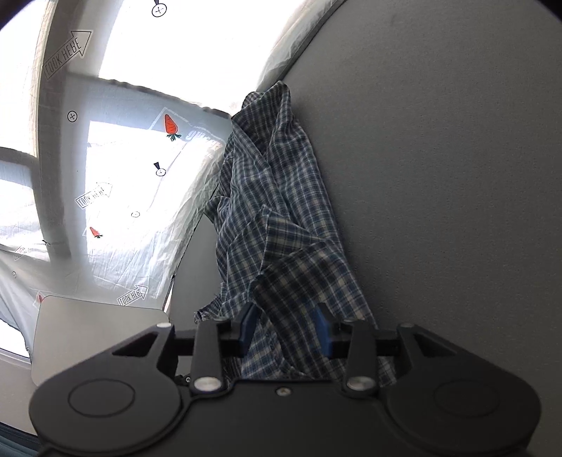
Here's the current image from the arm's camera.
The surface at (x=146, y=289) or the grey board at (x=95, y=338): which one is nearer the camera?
the grey board at (x=95, y=338)
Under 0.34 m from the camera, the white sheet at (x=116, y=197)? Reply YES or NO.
NO
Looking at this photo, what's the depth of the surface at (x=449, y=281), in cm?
14.0 cm
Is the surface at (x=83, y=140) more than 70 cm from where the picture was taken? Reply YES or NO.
NO
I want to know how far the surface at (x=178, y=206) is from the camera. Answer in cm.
70.8 cm
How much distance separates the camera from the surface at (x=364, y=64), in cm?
24.3 cm
